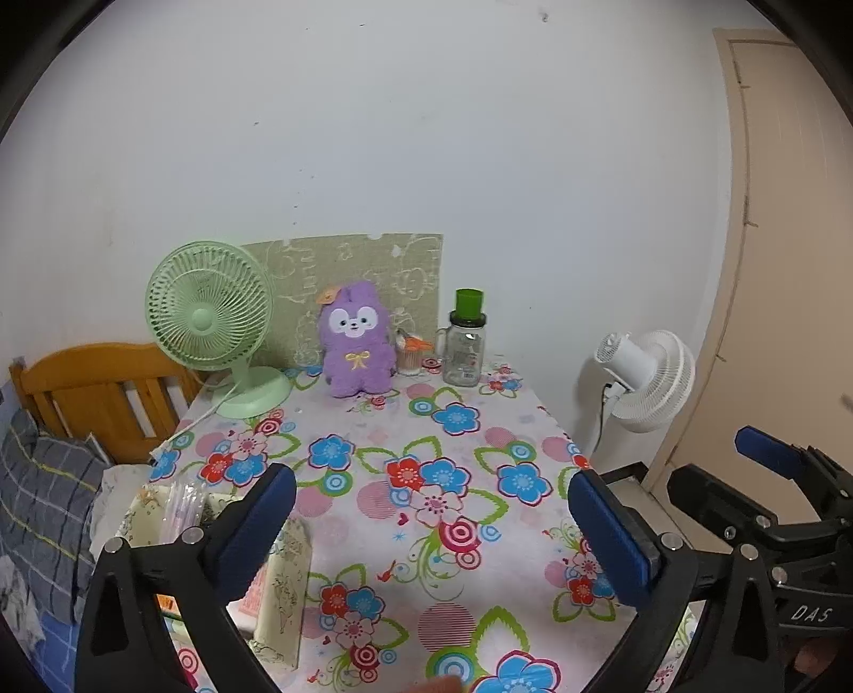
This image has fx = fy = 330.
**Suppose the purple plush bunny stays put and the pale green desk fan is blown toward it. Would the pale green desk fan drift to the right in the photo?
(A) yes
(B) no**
(A) yes

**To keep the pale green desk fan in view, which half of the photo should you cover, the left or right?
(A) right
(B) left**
(A) right

